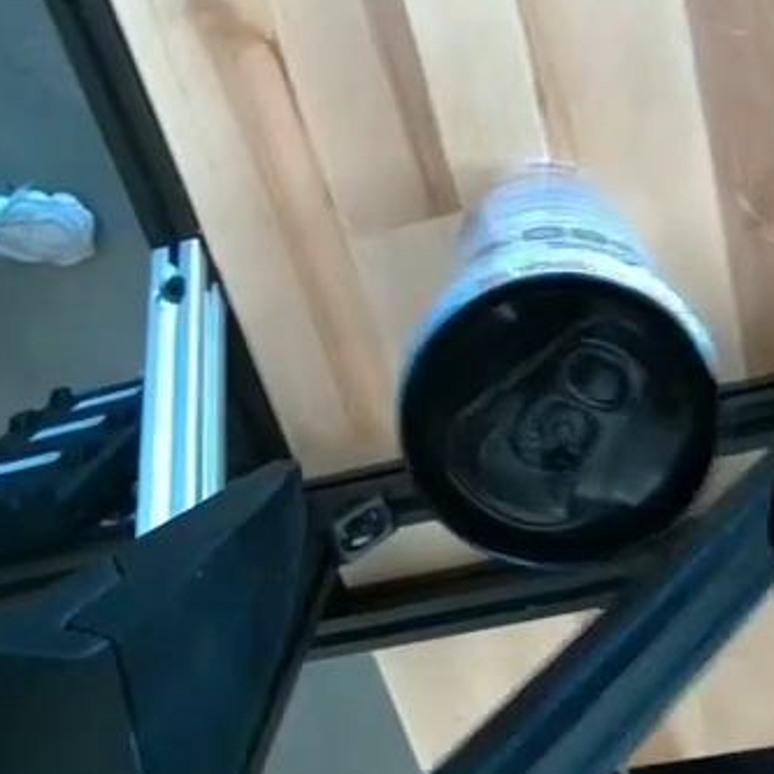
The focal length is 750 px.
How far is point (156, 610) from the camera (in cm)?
6.6
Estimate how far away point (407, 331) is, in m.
0.28
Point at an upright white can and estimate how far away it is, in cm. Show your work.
Position in the image: (561, 393)
Edges: (411, 476), (672, 289)
Apparent size = √((672 − 411)² + (476 − 289)²) = 321 px
Physical size ≈ 5.4 cm
Distance = focal length × physical size / apparent size = 750 × 5.4 / 321 = 12.6 cm
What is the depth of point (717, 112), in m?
0.25
